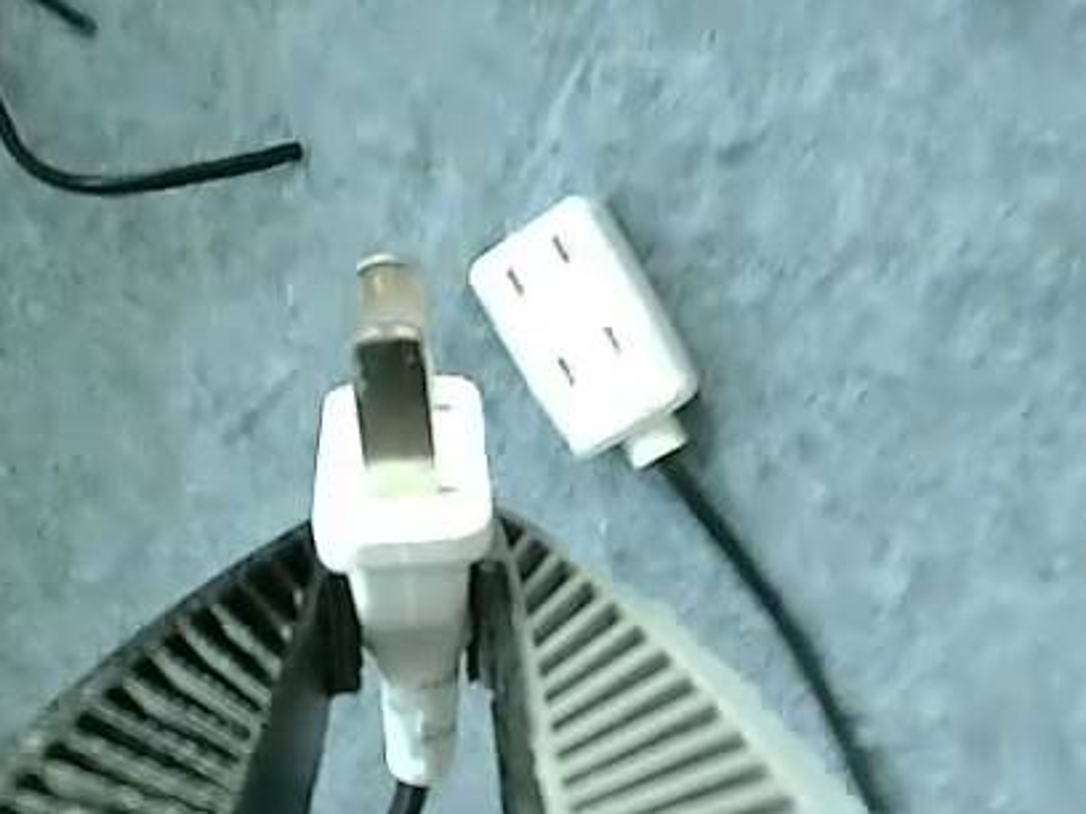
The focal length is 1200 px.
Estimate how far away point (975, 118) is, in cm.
23.8
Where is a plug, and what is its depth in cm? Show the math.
Position in the image: (568, 301)
Edge pixels: (527, 226), (658, 458)
Size in pixels = √((658 - 527)² + (458 - 226)²) = 266 px
Physical size ≈ 5.6 cm
Depth = focal length × physical size / size in pixels = 1200 × 5.6 / 266 = 25.3 cm
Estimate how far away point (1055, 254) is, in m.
0.234
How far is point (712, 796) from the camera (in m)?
0.084
